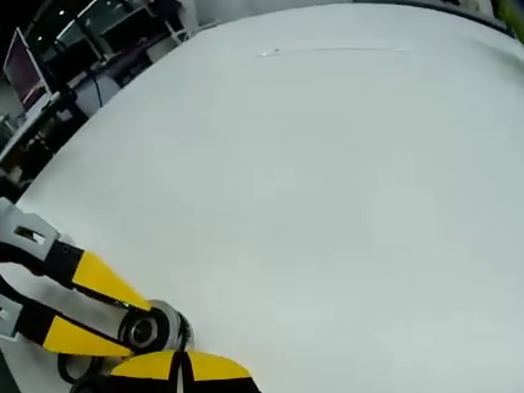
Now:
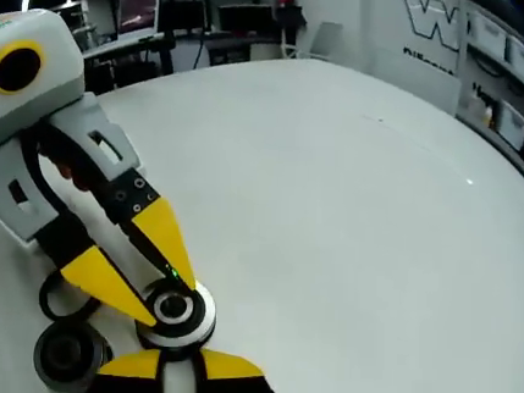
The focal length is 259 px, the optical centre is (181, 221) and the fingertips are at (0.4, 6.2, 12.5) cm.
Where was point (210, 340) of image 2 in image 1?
[191, 340]
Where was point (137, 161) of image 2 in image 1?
[56, 233]
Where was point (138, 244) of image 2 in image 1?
[93, 296]
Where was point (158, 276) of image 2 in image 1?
[124, 312]
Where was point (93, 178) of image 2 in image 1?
[36, 264]
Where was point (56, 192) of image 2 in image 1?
[19, 288]
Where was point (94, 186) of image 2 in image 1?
[40, 269]
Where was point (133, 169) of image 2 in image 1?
[56, 240]
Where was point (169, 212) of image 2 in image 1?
[96, 260]
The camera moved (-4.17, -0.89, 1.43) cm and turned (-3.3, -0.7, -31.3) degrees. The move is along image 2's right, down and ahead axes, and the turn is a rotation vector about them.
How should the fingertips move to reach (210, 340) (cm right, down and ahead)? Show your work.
Same point in image 1: (191, 340)
Lens distortion: too large to triangulate
Depth ~ 12.7 cm
Right of the camera ~ 1.6 cm
Down from the camera ~ 6.4 cm
From the fingertips = (right, down, depth) - fingertips = (1.6, 6.4, 12.7) - (0.4, 6.2, 12.5) = (1.2, 0.2, 0.2) cm
Between the fingers? yes
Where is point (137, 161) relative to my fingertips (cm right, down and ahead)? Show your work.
Same point in image 1: (56, 233)
Lens distortion: too large to triangulate
Depth ~ 13.3 cm
Right of the camera = (x - centre x) * depth / focal length = (137 - 181) * 13.3 / 259 = -2.3 cm
Down from the camera = (y - centre y) * depth / focal length = (161 - 221) * 13.3 / 259 = -3.1 cm
From the fingertips = (right, down, depth) - fingertips = (-2.3, -3.1, 13.3) - (0.4, 6.2, 12.5) = (-2.7, -9.3, 0.8) cm
Between the fingers? no
